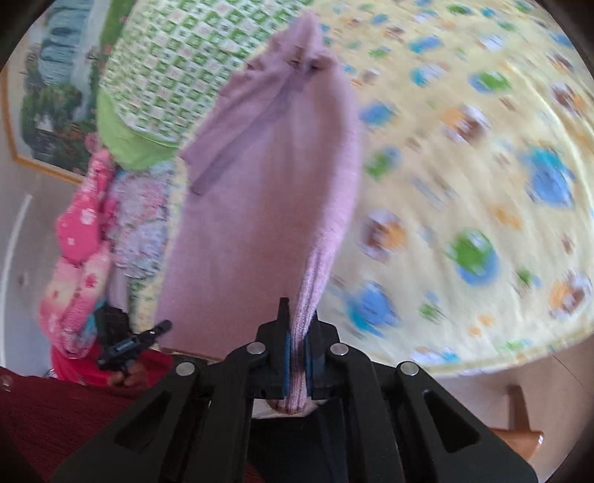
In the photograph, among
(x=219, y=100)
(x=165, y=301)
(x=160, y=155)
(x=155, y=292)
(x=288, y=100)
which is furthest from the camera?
(x=160, y=155)

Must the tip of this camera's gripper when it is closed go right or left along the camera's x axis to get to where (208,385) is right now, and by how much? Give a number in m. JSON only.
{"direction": "left", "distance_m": 0.031}

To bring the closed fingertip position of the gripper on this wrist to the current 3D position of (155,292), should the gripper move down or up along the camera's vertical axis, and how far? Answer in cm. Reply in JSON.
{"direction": "down", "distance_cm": 11.7}

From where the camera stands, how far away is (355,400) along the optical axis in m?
0.055

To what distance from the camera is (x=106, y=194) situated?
2.314 ft

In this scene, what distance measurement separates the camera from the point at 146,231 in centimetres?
68.0

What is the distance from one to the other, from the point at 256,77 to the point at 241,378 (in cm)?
52.1

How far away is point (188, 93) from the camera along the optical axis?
0.530 m

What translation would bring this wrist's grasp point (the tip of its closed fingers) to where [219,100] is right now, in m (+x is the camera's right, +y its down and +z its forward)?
(-0.196, -0.417, 0.356)

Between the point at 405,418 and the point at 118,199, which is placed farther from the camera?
the point at 118,199

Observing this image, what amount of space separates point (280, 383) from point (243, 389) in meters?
0.014

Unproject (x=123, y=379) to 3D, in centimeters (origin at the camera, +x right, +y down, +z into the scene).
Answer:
(-30.9, 24.0, 27.3)

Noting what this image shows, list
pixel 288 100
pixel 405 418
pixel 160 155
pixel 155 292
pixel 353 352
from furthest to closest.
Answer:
pixel 160 155, pixel 155 292, pixel 288 100, pixel 353 352, pixel 405 418

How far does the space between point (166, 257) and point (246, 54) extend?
2.128 feet

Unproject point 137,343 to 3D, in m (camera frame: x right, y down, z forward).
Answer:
(-0.264, 0.161, 0.292)

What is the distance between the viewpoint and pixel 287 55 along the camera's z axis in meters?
0.315

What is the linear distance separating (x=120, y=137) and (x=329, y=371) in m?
0.979

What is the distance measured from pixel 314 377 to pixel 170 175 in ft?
3.013

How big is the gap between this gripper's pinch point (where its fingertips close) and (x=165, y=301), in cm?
31.1

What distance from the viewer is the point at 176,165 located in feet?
2.436

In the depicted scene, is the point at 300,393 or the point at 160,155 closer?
the point at 300,393

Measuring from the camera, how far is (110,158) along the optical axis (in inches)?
27.09

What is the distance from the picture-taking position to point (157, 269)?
68.6cm

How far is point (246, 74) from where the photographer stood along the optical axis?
42.4 centimetres

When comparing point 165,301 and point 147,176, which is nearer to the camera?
point 165,301

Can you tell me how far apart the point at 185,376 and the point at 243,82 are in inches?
22.19

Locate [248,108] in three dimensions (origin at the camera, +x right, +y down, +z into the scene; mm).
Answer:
(-94, -276, 392)
